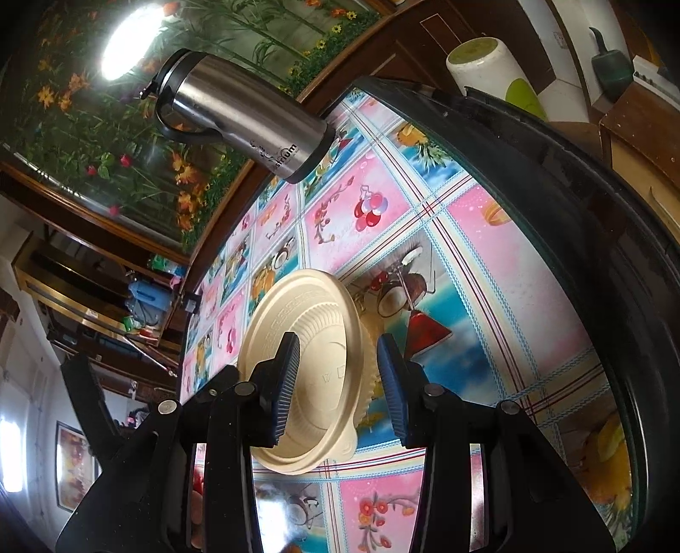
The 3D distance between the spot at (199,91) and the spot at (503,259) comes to 404 millimetres.
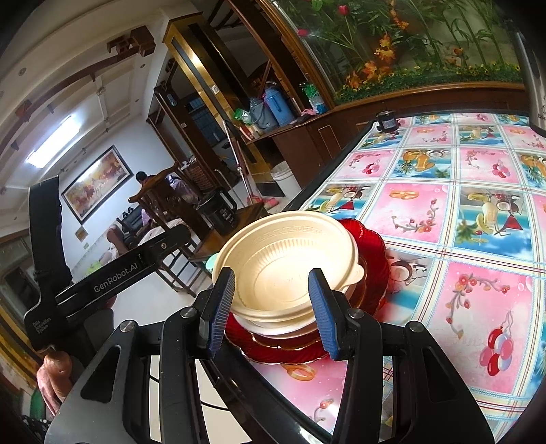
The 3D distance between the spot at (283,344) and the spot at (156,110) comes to 5040 millimetres.
